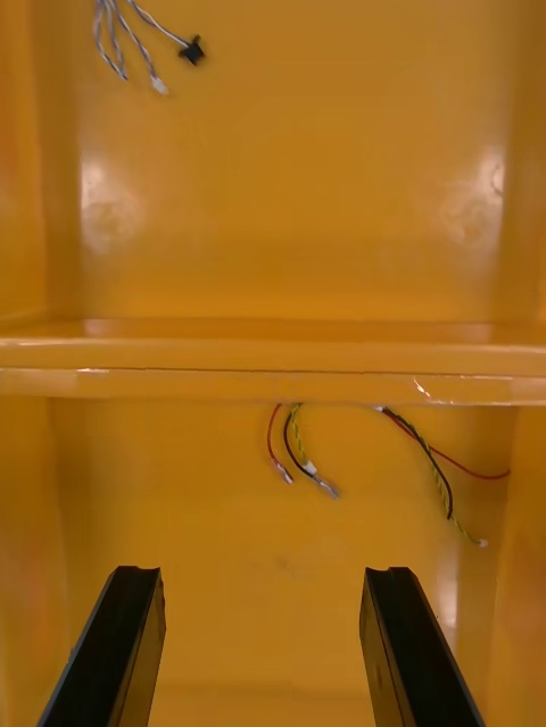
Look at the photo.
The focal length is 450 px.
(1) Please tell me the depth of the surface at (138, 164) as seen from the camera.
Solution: Around 10.4 in
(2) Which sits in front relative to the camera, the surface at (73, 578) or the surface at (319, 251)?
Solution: The surface at (319, 251)
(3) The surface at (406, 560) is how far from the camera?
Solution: Around 11.9 in
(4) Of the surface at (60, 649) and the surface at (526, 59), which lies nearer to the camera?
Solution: The surface at (526, 59)
